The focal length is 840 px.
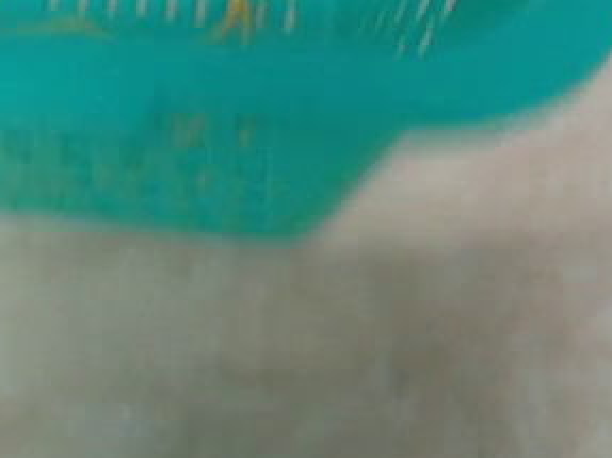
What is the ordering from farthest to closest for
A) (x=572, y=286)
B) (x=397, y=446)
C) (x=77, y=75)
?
(x=572, y=286) → (x=397, y=446) → (x=77, y=75)

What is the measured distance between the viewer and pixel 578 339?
20.3 centimetres

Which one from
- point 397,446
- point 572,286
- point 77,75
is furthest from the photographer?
point 572,286

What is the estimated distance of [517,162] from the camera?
0.227 m

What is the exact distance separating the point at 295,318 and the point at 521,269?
0.188ft

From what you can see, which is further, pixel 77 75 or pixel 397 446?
pixel 397 446

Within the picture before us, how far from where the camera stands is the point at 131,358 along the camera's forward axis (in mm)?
192

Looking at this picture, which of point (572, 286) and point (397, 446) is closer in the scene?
point (397, 446)

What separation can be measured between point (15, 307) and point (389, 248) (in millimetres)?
91

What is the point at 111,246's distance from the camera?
20.6 centimetres

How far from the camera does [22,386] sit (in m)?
0.187

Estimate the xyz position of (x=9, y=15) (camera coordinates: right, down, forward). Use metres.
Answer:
(-0.087, -0.062, 0.236)

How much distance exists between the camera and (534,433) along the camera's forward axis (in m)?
0.191

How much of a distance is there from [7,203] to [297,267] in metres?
0.072

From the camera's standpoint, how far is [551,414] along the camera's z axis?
19.3cm

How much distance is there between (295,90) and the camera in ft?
0.336

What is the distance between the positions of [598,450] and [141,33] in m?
0.158

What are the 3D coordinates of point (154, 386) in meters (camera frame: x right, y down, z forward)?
(-0.034, 0.035, 0.189)

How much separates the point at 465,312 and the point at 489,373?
0.050ft

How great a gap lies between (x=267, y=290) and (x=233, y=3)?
0.092m

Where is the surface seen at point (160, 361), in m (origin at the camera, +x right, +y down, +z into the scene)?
(-0.033, 0.030, 0.192)

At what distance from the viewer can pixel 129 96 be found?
10.3cm
